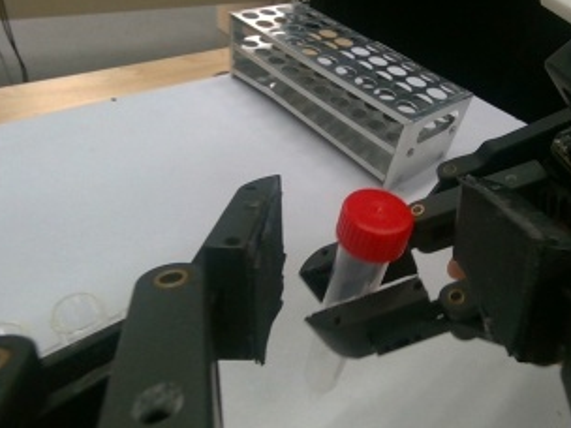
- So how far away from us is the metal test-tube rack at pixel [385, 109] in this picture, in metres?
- approx. 0.333 metres
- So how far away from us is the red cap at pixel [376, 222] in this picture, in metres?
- approx. 0.112 metres
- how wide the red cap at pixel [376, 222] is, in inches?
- approx. 0.8 inches
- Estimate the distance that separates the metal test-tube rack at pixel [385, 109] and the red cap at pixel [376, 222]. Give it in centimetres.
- approx. 23.7 centimetres
